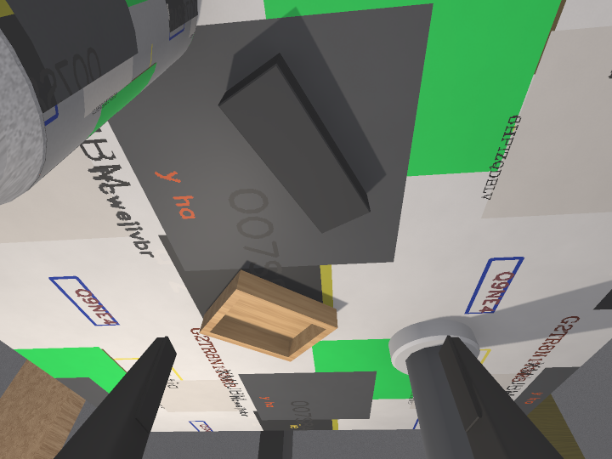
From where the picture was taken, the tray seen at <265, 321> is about 0.32 m away.
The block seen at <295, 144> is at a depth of 0.17 m.
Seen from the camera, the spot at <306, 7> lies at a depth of 0.15 m.
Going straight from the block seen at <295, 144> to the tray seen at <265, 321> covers 0.21 m.
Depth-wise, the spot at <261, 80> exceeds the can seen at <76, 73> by 0.08 m.
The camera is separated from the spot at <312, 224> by 0.24 m.
